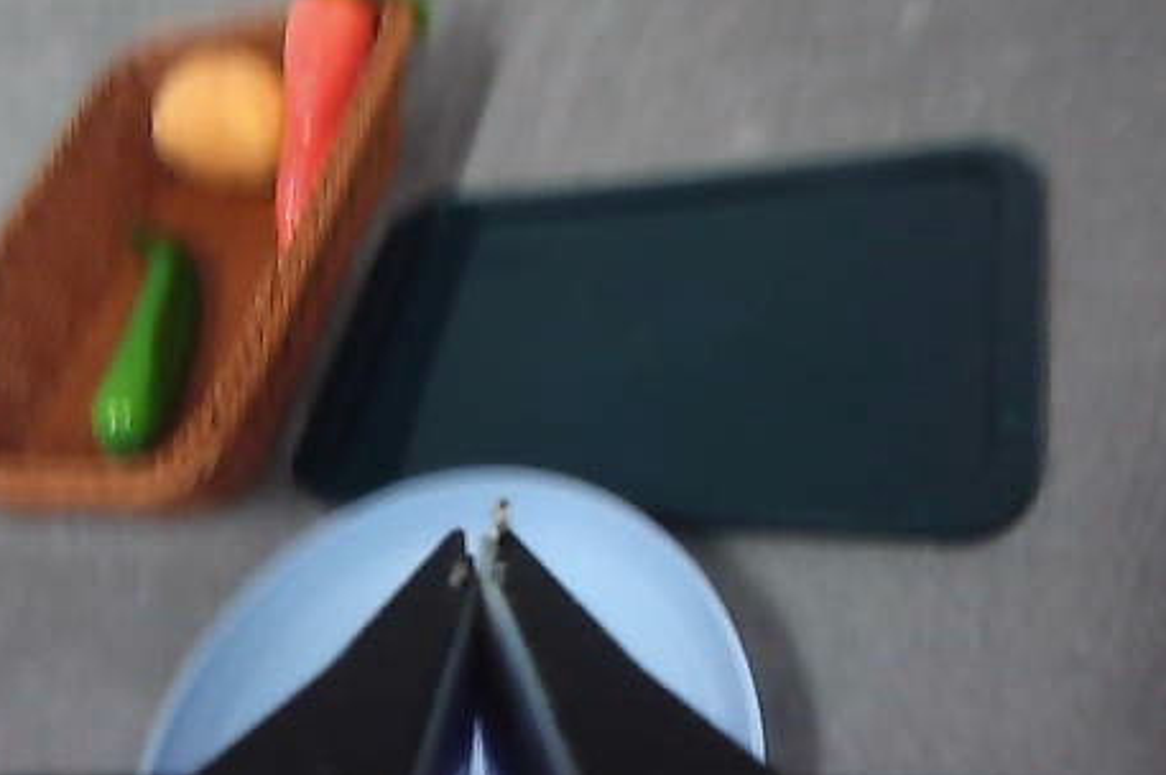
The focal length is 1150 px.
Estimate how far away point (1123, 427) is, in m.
0.343
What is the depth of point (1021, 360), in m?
0.360
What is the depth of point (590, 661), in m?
0.097
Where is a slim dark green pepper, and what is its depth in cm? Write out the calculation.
Position in the image: (144, 378)
Edge pixels: (122, 341), (191, 360)
Size in the image = sqrt((191 - 122)^2 + (360 - 341)^2) = 72 px
Real size ≈ 3.2 cm
Distance = focal length * real size / size in the image = 1150 * 3.2 / 72 = 51.1 cm
